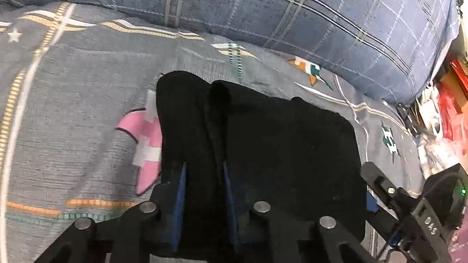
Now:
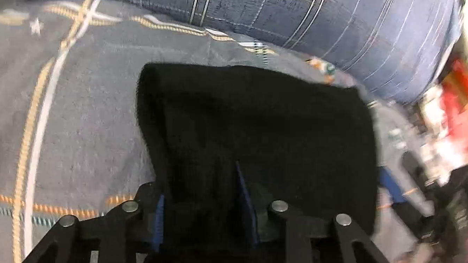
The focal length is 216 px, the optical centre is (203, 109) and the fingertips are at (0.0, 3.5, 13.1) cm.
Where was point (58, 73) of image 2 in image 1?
[30, 80]
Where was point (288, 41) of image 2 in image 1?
[268, 40]
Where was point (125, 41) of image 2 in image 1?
[96, 47]
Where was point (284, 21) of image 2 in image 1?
[262, 20]
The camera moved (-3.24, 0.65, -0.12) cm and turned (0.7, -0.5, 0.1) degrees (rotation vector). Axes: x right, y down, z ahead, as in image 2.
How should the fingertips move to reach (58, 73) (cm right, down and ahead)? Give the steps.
Same point in image 1: (30, 80)
Lens distortion: too large to triangulate
Depth by eye ≈ 15.1 cm
Right of the camera ≈ -12.3 cm
Down from the camera ≈ -3.1 cm
From the fingertips = (right, down, depth) - fingertips = (-12.3, -3.1, 15.1) - (0.0, 3.5, 13.1) = (-12.3, -6.6, 2.0) cm
Between the fingers? no
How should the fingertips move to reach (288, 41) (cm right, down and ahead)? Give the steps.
Same point in image 1: (268, 40)
Lens distortion: too large to triangulate
Depth by eye ≈ 30.4 cm
Right of the camera ≈ 13.1 cm
Down from the camera ≈ -10.6 cm
From the fingertips = (right, down, depth) - fingertips = (13.1, -10.6, 30.4) - (0.0, 3.5, 13.1) = (13.1, -14.1, 17.3) cm
Between the fingers? no
